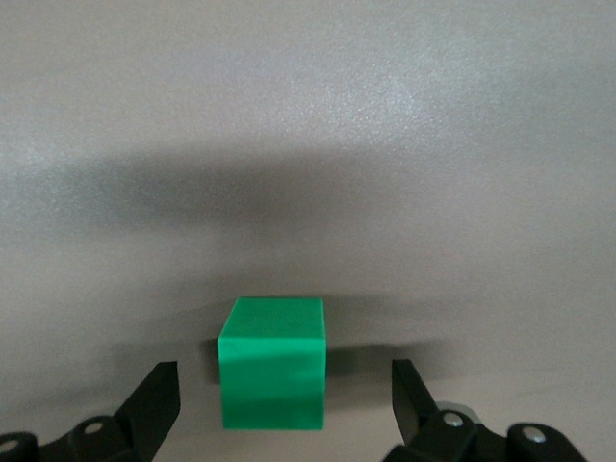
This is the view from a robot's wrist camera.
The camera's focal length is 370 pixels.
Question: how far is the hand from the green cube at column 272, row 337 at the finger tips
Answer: Roughly 0.048 m.

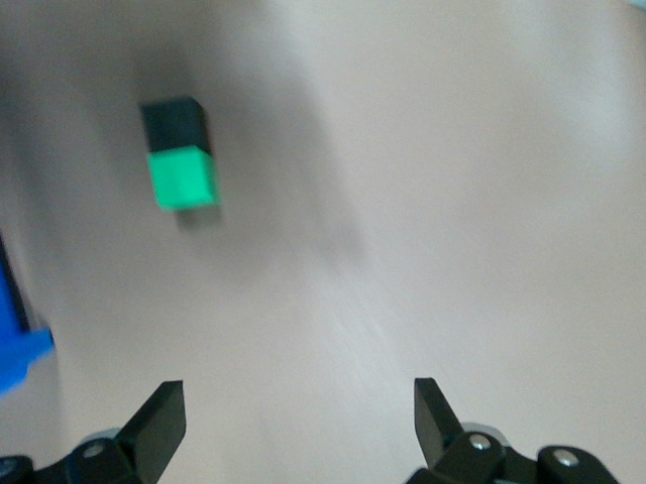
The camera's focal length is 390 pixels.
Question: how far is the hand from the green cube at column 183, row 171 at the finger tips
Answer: Roughly 0.161 m.

